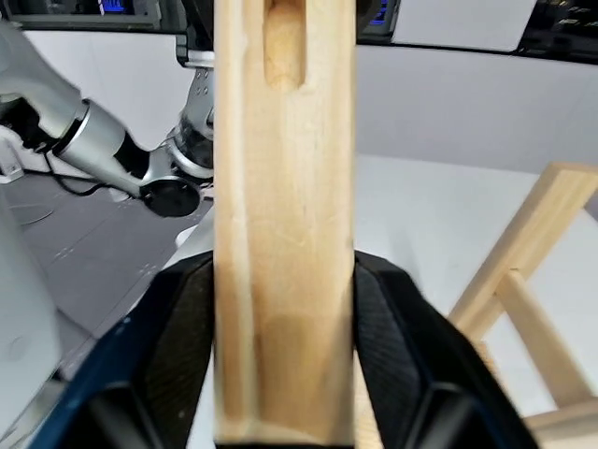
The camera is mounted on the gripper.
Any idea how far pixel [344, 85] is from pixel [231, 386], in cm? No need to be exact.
Close to 9 cm.
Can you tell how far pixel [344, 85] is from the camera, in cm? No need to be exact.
Approximately 8 cm.
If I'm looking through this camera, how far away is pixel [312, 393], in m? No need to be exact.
0.08 m or so.
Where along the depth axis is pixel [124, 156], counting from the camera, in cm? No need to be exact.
I'd estimate 35 cm.
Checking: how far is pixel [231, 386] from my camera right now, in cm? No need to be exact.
Looks like 8 cm.
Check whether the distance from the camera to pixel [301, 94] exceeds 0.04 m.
yes
